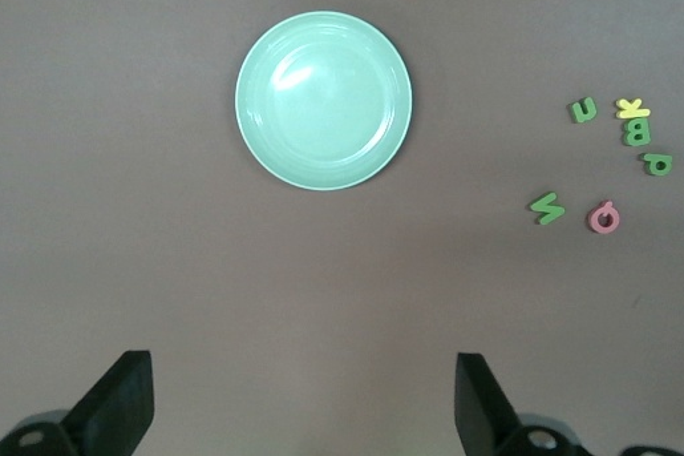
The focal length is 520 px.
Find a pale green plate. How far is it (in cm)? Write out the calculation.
Location: (324, 88)
Edges: (323, 12), (323, 189)
Apparent size = 189 - 12 = 177 px
Actual size ≈ 19.8 cm
Depth = focal length * actual size / apparent size = 520 * 19.8 / 177 = 58.2 cm
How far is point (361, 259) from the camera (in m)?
0.64
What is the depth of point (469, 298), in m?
0.64
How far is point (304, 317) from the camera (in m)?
0.66
